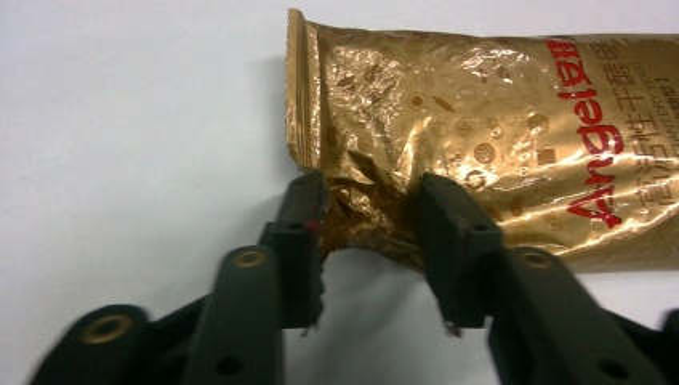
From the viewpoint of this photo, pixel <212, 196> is 113 millimeters away.
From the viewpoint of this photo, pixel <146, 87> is 133 millimeters away.
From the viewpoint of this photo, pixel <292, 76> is 96 millimeters away.
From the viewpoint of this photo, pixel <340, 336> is 100 millimeters away.
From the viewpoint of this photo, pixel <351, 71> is 98 millimeters away.
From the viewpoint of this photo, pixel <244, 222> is 110 millimeters away.
